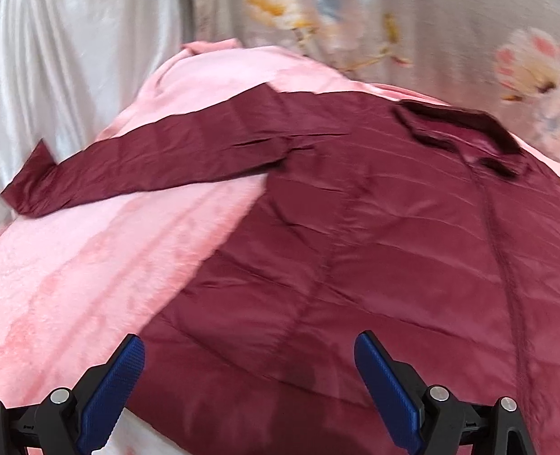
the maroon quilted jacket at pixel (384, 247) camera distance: 0.208 m
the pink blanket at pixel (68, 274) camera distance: 0.194 m
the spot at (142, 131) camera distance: 0.373 m
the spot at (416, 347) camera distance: 0.138 m
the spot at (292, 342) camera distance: 0.145 m
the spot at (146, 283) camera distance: 0.191 m
